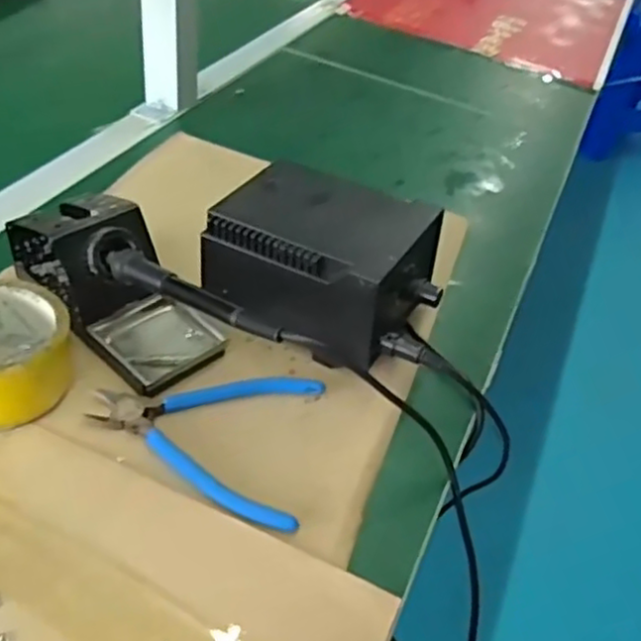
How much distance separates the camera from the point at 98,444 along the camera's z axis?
1.384 feet

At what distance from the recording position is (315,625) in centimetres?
35.9

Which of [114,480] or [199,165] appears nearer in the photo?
[114,480]

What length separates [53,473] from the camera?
0.405 metres

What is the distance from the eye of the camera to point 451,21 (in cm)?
110.3

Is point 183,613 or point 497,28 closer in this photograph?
point 183,613

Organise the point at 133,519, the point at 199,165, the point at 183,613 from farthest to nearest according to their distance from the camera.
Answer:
the point at 199,165
the point at 133,519
the point at 183,613

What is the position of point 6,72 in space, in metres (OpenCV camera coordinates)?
(-0.482, -0.380, 1.087)

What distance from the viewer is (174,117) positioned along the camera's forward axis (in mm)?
757

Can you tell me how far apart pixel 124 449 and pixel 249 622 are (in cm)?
13.0

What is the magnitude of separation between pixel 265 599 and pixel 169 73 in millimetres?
562

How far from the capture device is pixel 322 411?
47.0 centimetres

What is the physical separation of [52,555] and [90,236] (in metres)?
0.203

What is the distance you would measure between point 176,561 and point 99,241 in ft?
0.698

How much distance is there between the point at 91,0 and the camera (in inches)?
44.10

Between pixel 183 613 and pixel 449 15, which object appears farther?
pixel 449 15

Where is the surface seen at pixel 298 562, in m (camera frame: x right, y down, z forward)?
(-0.012, 0.132, 0.382)

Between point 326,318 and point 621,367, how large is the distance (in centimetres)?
142.6

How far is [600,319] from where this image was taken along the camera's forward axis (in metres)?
1.869

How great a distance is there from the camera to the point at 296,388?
478 mm

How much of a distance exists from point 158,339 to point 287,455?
0.125 m

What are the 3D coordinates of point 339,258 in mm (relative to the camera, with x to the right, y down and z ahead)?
(12, -40, 454)

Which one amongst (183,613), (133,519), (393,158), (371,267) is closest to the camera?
(183,613)
